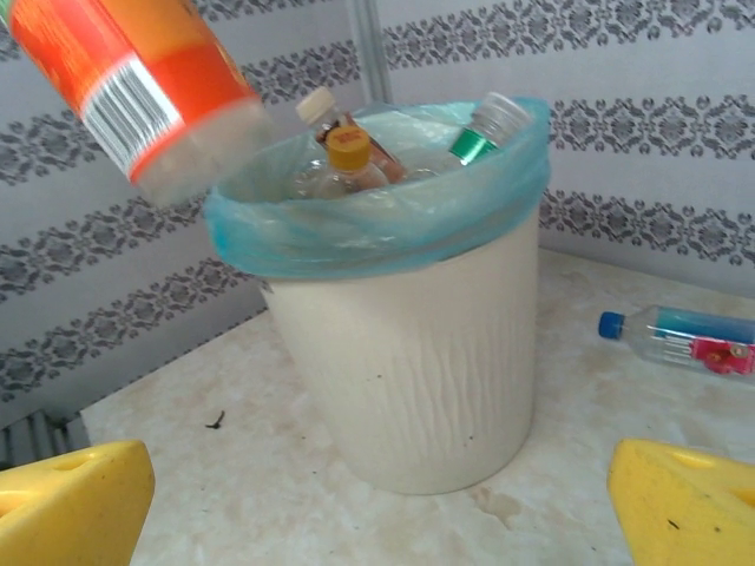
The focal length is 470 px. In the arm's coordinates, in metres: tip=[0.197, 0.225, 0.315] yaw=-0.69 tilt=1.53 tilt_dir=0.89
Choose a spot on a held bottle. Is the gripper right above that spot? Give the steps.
Held bottle: pixel (130, 83)
Going straight down, the gripper lands: below the picture
Gap right in the picture ≈ -0.064 m
Gap up in the picture ≈ 0.095 m
Picture right, in the arm's axes = (cos(yaw), sin(yaw)) = (cos(-0.69), sin(-0.69)) = (0.771, -0.637)
Picture up, in the arm's axes = (-sin(yaw), cos(yaw)) = (0.637, 0.771)
Move = gap right × picture right + gap up × picture up = -0.064 × (0.771, -0.637) + 0.095 × (0.637, 0.771) = (0.011, 0.114) m
Target = tip + move = (0.197, 0.225) + (0.011, 0.114) = (0.208, 0.339) m
Distance to move = √(0.011² + 0.114²) = 0.115 m
Lined up (within 0.02 m)? 0.115 ≥ 0.02, so no
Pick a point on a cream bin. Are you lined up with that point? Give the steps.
Cream bin: pixel (412, 354)
Going straight down, the gripper lands: below the picture
Gap right in the picture ≈ 0.000 m
Gap up in the picture ≈ 0.203 m
Picture right, in the arm's axes = (cos(yaw), sin(yaw)) = (cos(-0.69), sin(-0.69)) = (0.771, -0.637)
Picture up, in the arm's axes = (-sin(yaw), cos(yaw)) = (0.637, 0.771)
Move = gap right × picture right + gap up × picture up = 0.000 × (0.771, -0.637) + 0.203 × (0.637, 0.771) = (0.129, 0.157) m
Target = tip + move = (0.197, 0.225) + (0.129, 0.157) = (0.326, 0.382) m
Distance to move = √(0.129² + 0.157²) = 0.203 m
Lined up (within 0.02 m)? 0.203 ≥ 0.02, so no
